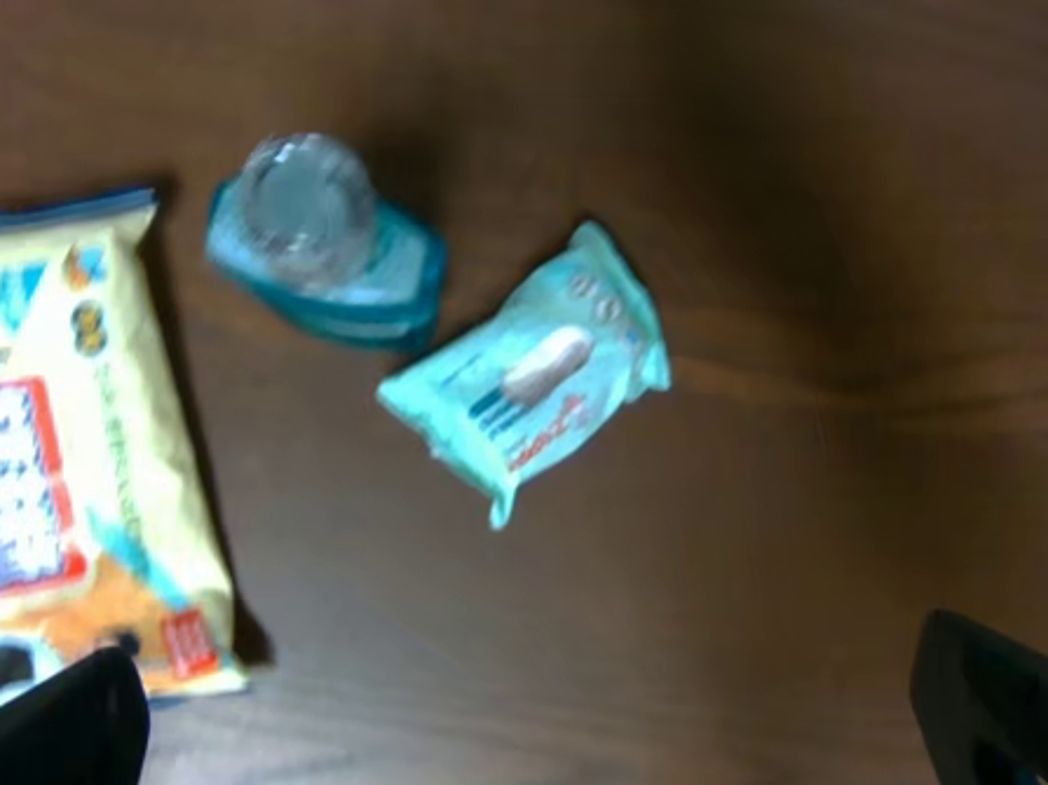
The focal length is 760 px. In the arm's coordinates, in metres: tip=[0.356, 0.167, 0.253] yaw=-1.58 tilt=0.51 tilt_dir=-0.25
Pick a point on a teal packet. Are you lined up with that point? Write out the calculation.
Teal packet: pixel (509, 397)
Where the gripper would land: (434, 530)
Offset right in the picture ≈ 0.030 m
Offset up in the picture ≈ 0.059 m
Picture right, in the arm's axes = (cos(yaw), sin(yaw)) = (cos(-1.58), sin(-1.58)) = (-0.009, -1.000)
Picture up, in the arm's axes = (-sin(yaw), cos(yaw)) = (1.000, -0.009)
Move = offset right · picture right + offset up · picture up = 0.030 · (-0.009, -1.000) + 0.059 · (1.000, -0.009) = (0.059, -0.031) m
Goal = tip + move = (0.356, 0.167) + (0.059, -0.031) = (0.415, 0.136) m
Distance to move = √(0.059² + (-0.031)²) = 0.067 m
Lined up (within 0.02 m)? 0.067 ≥ 0.02, so no
